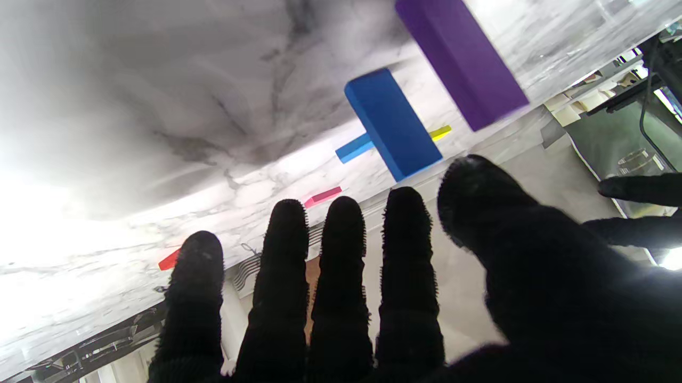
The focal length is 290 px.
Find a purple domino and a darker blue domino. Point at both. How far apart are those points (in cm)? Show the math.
Purple domino: at (461, 61), depth: about 7.7 cm
Darker blue domino: at (392, 122), depth: about 11.1 cm
Difference in the image plane: about 1.4 cm
Depth difference = 11.1 - 7.7 = 3.4 cm
Total distance = sqrt(difference in the image plane^2 + depth difference^2) = sqrt(1.4^2 + 3.4^2) = 3.7 cm
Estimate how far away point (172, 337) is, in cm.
9.4
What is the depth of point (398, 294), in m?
0.101
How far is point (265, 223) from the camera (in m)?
0.319
